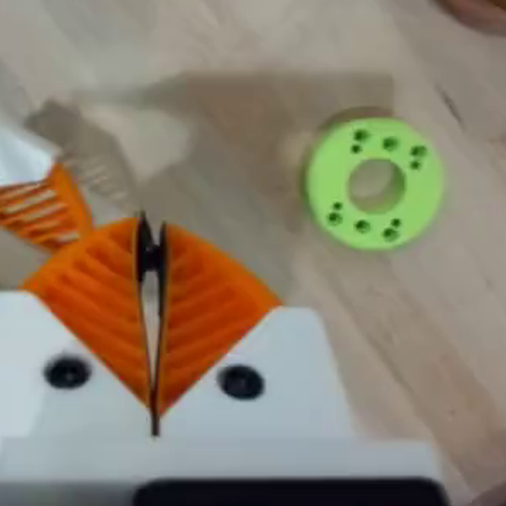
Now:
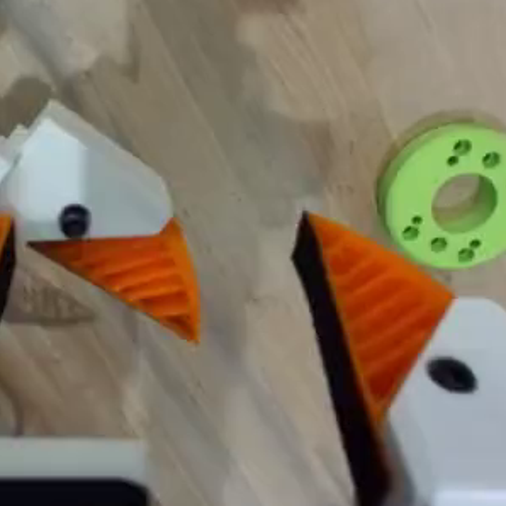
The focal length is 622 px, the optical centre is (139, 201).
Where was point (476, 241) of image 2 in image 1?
[396, 221]
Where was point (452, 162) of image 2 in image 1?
[356, 149]
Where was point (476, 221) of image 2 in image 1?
[392, 202]
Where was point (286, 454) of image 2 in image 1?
hidden
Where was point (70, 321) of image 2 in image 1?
hidden
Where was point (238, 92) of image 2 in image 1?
[165, 115]
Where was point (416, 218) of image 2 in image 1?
[337, 204]
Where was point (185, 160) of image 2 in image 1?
[130, 178]
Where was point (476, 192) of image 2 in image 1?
[390, 178]
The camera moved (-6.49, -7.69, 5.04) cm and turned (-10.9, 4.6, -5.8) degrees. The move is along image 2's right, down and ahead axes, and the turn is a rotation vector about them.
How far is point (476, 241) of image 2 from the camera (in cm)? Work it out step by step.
Same point in image 1: (396, 221)
Lens distortion: small
Corrected for the turn = (396, 221) rotated by (10.9, -4.6, 5.8) degrees = (344, 126)
Disparity in x = 344 − 476 = -132 px
Pixels from centre = 344 − 139 = 205 px
Depth = (focal length × move right − pixels from centre × move ahead) ÷ disparity = (622 × (-6.49) − 205 × 5.04) ÷ (-132) = (-4036.78 − 1033.2) ÷ (-132) = -5069.98 ÷ (-132) = 38.4 cm
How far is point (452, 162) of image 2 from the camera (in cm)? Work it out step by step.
Same point in image 1: (356, 149)
Lens distortion: small
Corrected for the turn = (356, 149) rotated by (10.9, -4.6, 5.8) degrees = (317, 50)
Disparity in x = 317 − 452 = -135 px
Pixels from centre = 317 − 139 = 178 px
Depth = (focal length × move right − pixels from centre × move ahead) ÷ disparity = (622 × (-6.49) − 178 × 5.04) ÷ (-135) = (-4036.78 − 897.12) ÷ (-135) = -4933.9 ÷ (-135) = 36.5 cm
